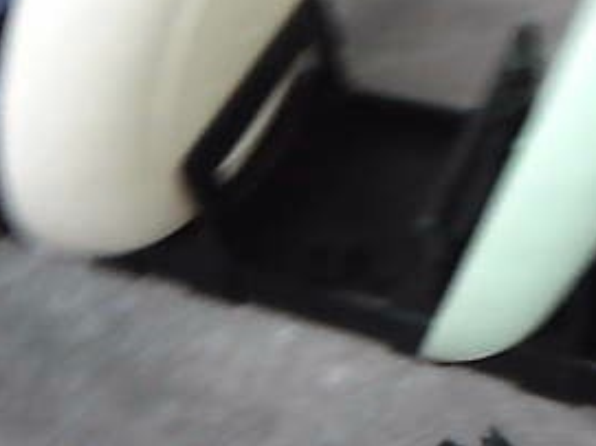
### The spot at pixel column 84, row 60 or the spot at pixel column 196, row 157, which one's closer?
spot at pixel column 84, row 60

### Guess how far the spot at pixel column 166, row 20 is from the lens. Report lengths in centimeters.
30.3

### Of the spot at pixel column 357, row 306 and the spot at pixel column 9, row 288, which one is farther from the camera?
spot at pixel column 9, row 288

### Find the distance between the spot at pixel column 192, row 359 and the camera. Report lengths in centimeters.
39.8

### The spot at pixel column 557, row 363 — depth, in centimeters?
32.7

